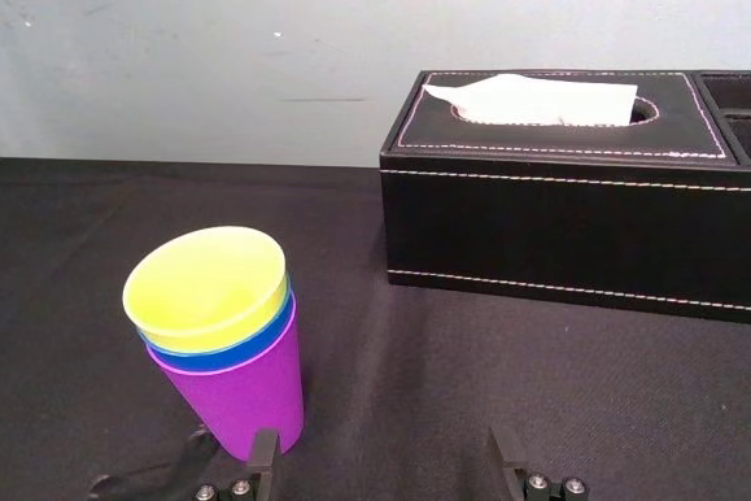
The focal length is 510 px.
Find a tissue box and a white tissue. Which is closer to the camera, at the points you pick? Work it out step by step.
Tissue box: at (638, 214), depth ≈ 25.7 cm
White tissue: at (500, 100), depth ≈ 29.9 cm
Comparison: 25.7 < 29.9
Closer to the camera: tissue box
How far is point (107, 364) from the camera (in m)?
0.31
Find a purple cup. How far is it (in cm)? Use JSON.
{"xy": [252, 396], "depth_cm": 20.9}
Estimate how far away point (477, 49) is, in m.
0.61
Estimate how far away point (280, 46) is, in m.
0.67
